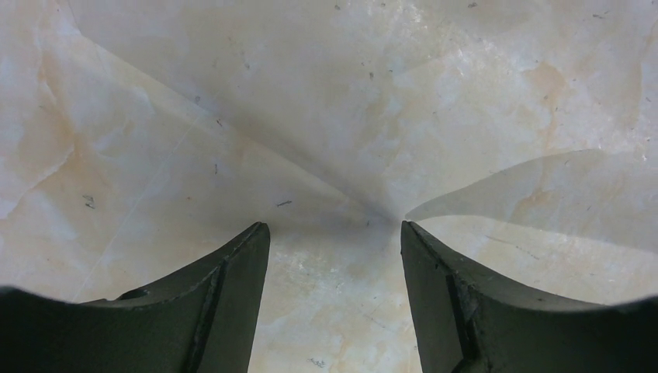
1. What margin of depth does the surface at (200,54) have over the surface at (132,314)? Answer in a sentence.
The surface at (200,54) is farther by 8.1 centimeters.
2. What margin of depth does the surface at (337,146) have over the surface at (475,312)? Answer in a sentence.
The surface at (337,146) is farther by 7.2 centimeters.
3. What margin of depth does the surface at (165,203) have over the surface at (423,343)? Answer in a sentence.
The surface at (165,203) is farther by 3.0 centimeters.
4. Can you tell how far the surface at (202,244) is from the camera? Tell me briefly.
Around 15.3 centimeters.
